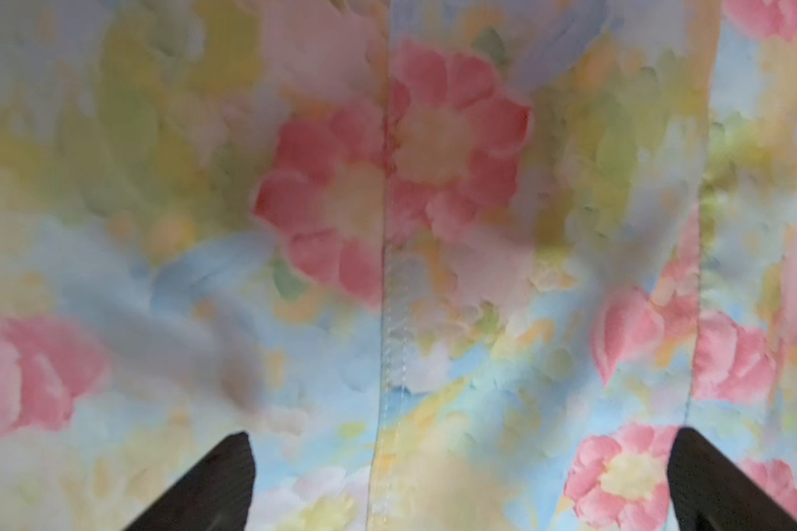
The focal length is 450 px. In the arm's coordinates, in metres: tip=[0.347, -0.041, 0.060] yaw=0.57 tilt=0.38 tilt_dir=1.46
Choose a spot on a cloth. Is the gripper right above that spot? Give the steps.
Cloth: at (449, 147)
Where the gripper would land: (428, 355)
Error right in the image: about 0.005 m
Error up in the image: about 0.058 m
Image right, in the arm's axes = (cos(yaw), sin(yaw)) = (cos(0.57), sin(0.57)) = (0.842, 0.540)
Image up, in the arm's axes = (-sin(yaw), cos(yaw)) = (-0.540, 0.842)
Move = error right * image right + error up * image up = 0.005 * (0.842, 0.540) + 0.058 * (-0.540, 0.842) = (-0.027, 0.052) m
Target = tip + move = (0.347, -0.041) + (-0.027, 0.052) = (0.320, 0.011) m
Length of the move = sqrt((-0.027)^2 + 0.052^2) = 0.059 m
Lined up (within 0.02 m)? 0.059 >= 0.02, so no
